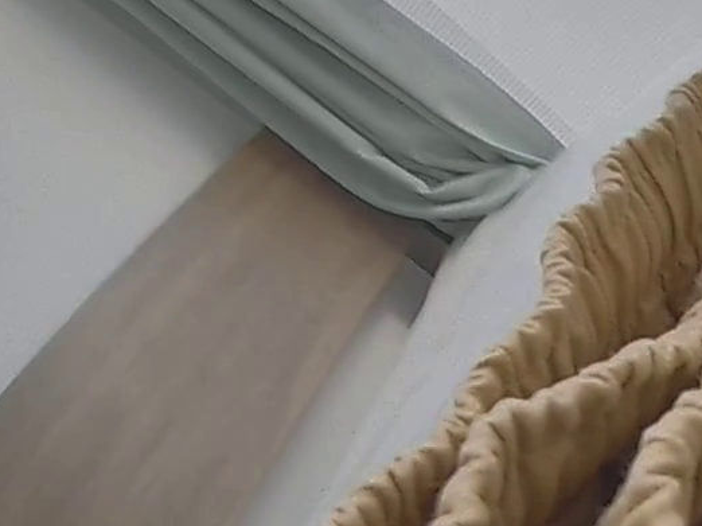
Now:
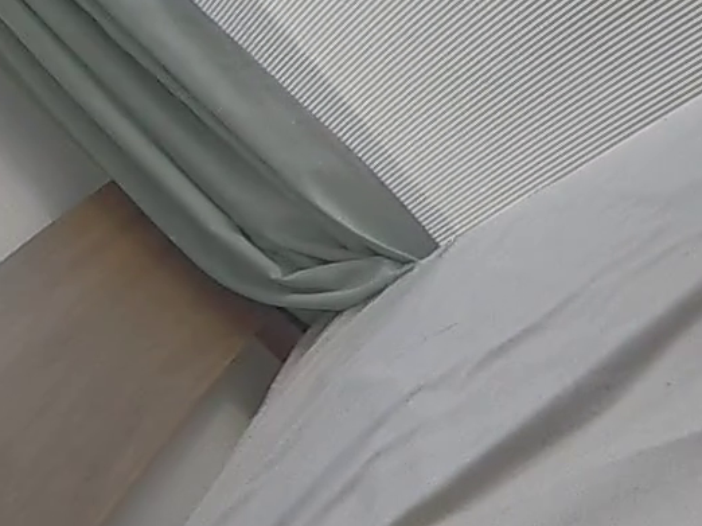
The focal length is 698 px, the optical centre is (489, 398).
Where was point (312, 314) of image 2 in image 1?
[456, 223]
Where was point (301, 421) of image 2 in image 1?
[468, 303]
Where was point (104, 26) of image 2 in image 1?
out of view
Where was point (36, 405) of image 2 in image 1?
[228, 322]
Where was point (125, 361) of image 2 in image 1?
[299, 279]
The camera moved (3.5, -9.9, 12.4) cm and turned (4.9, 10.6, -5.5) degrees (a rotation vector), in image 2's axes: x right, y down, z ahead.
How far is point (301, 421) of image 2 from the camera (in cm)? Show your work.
Same point in image 1: (468, 303)
Lens distortion: small
With the camera's turn undone = (468, 303) rotated by (-4.9, -10.6, 5.5) degrees = (344, 354)
Parallax in y = 354 - 421 = -67 px
Pixels from centre = 354 - 398 = -44 px
Depth = (focal length × move down - pixels from centre × move ahead) / parallax = (698 × (-9.9) - (-44) × 12.4) / (-67) = (-6910.2 - (-545.6)) / (-67) = -6364.6 / (-67) = 95.0 cm
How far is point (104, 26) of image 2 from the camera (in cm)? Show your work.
Same point in image 1: out of view, so can't triangulate
Depth ≈ 97.5 cm
